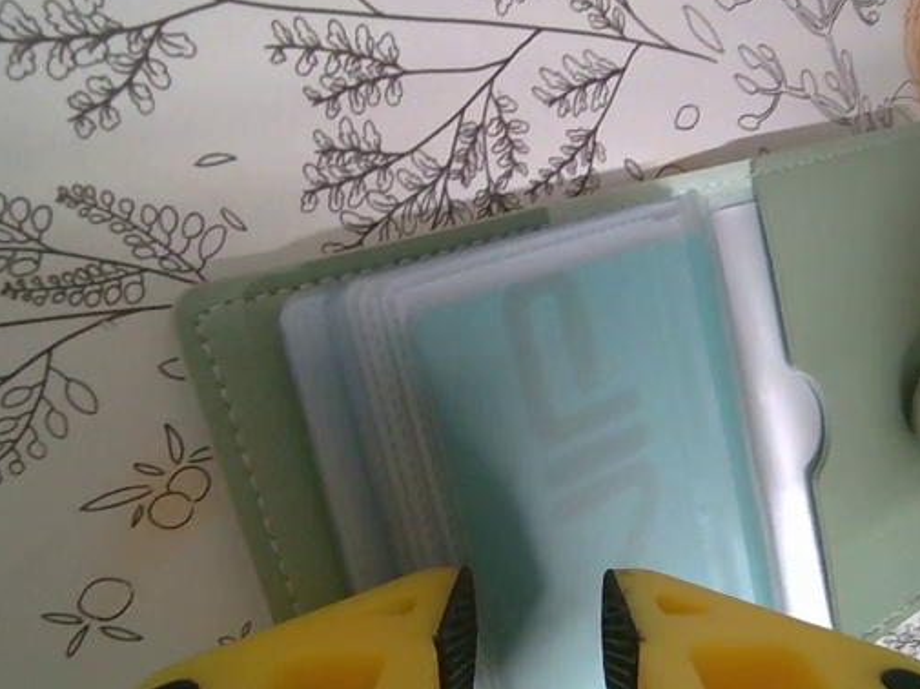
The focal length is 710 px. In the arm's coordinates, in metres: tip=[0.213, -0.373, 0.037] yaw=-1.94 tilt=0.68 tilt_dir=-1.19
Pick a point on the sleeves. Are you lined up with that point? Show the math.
Sleeves: at (323, 432)
Going straight down, the gripper lands at: (491, 572)
Gap right in the picture ≈ -0.023 m
Gap up in the picture ≈ 0.022 m
Picture right, in the arm's axes = (cos(yaw), sin(yaw)) = (cos(-1.94), sin(-1.94)) = (-0.361, -0.933)
Picture up, in the arm's axes = (-sin(yaw), cos(yaw)) = (0.933, -0.361)
Move = gap right × picture right + gap up × picture up = -0.023 × (-0.361, -0.933) + 0.022 × (0.933, -0.361) = (0.029, 0.014) m
Goal = tip + move = (0.213, -0.373) + (0.029, 0.014) = (0.242, -0.359) m
Length of the move = √(0.029² + 0.014²) = 0.032 m
Lined up (within 0.02 m)? 0.032 ≥ 0.02, so no
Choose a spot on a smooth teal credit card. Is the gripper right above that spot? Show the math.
Smooth teal credit card: at (574, 451)
Going straight down, the gripper lands at: (491, 572)
Gap right in the picture ≈ 0.014 m
Gap up in the picture ≈ 0.016 m
Picture right, in the arm's axes = (cos(yaw), sin(yaw)) = (cos(-1.94), sin(-1.94)) = (-0.361, -0.933)
Picture up, in the arm's axes = (-sin(yaw), cos(yaw)) = (0.933, -0.361)
Move = gap right × picture right + gap up × picture up = 0.014 × (-0.361, -0.933) + 0.016 × (0.933, -0.361) = (0.010, -0.019) m
Goal = tip + move = (0.213, -0.373) + (0.010, -0.019) = (0.223, -0.392) m
Length of the move = √(0.010² + (-0.019)²) = 0.021 m
Lined up (within 0.02 m)? 0.021 ≥ 0.02, so no
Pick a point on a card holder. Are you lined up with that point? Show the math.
Card holder: at (857, 323)
Going straight down, the gripper lands at: (491, 572)
Gap right in the picture ≈ 0.085 m
Gap up in the picture ≈ 0.036 m
Picture right, in the arm's axes = (cos(yaw), sin(yaw)) = (cos(-1.94), sin(-1.94)) = (-0.361, -0.933)
Picture up, in the arm's axes = (-sin(yaw), cos(yaw)) = (0.933, -0.361)
Move = gap right × picture right + gap up × picture up = 0.085 × (-0.361, -0.933) + 0.036 × (0.933, -0.361) = (0.003, -0.092) m
Goal = tip + move = (0.213, -0.373) + (0.003, -0.092) = (0.216, -0.465) m
Length of the move = √(0.003² + (-0.092)²) = 0.092 m
Lined up (within 0.02 m)? 0.092 ≥ 0.02, so no
